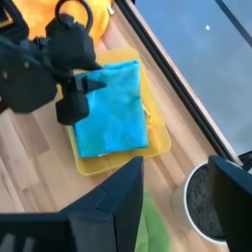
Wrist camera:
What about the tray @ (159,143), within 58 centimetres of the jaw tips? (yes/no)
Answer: Yes
